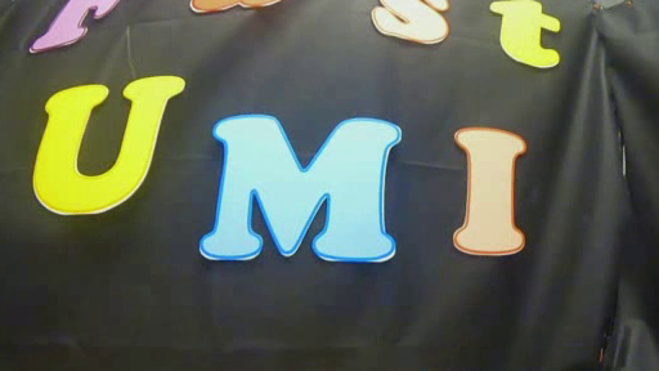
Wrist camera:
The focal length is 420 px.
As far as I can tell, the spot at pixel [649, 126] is seventy-six centimetres from the camera.
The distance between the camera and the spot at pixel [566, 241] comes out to eighty-one centimetres.
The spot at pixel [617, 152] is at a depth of eighty-four centimetres.
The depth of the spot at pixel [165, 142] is eighty centimetres.
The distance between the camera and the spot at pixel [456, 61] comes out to ninety-two centimetres.
